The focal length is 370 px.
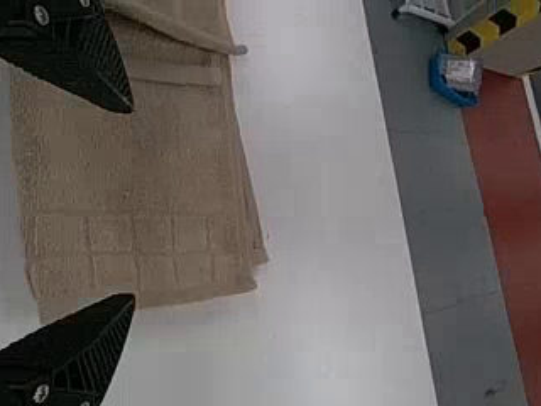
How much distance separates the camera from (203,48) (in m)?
0.317

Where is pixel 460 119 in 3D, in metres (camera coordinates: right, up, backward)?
(1.049, 0.462, -1.986)

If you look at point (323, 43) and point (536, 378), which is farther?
point (536, 378)

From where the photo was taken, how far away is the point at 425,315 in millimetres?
1528

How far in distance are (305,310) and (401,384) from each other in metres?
0.137

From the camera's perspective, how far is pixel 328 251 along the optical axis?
0.356 m

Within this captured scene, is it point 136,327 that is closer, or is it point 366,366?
point 136,327

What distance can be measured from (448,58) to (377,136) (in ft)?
5.939

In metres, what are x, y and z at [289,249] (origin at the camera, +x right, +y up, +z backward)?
(0.018, -0.042, -0.336)

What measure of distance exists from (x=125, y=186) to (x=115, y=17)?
0.130 metres

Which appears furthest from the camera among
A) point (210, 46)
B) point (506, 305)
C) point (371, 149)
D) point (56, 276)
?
point (506, 305)

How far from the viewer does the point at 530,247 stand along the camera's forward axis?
207.4 cm

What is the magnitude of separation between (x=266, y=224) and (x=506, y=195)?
2204 mm

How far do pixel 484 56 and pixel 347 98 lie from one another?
218.0 cm

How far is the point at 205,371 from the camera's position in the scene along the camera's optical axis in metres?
0.278

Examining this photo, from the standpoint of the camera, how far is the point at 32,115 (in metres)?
0.245

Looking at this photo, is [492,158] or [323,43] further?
[492,158]

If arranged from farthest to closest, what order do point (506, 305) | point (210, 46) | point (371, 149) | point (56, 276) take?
point (506, 305)
point (371, 149)
point (210, 46)
point (56, 276)

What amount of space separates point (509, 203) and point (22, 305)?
238.3 centimetres

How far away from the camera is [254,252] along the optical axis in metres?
0.309

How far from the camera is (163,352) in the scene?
10.48 inches

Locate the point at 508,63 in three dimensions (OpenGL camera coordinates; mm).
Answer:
(1474, 866, -2218)

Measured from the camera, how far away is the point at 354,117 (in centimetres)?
41.5
